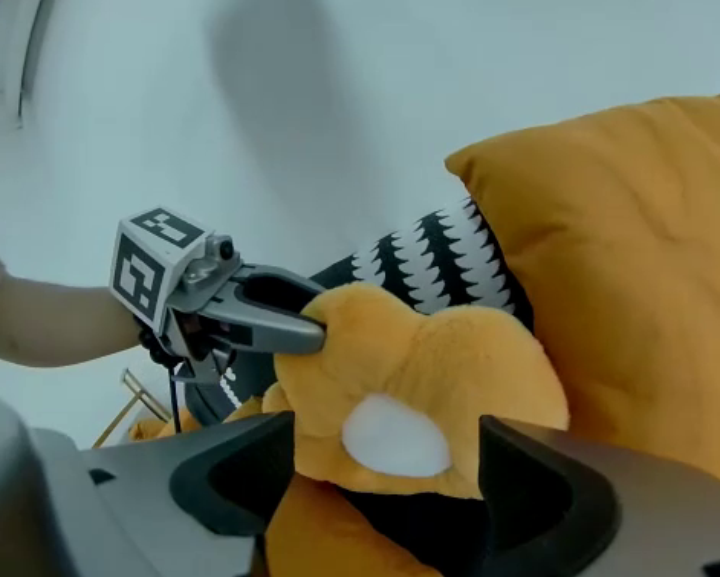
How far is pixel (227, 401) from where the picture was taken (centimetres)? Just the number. 57.5
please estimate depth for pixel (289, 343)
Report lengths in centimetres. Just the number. 16.3
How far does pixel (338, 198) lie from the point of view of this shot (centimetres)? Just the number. 33.8
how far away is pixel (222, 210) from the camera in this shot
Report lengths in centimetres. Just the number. 41.5
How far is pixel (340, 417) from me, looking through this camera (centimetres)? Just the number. 16.2
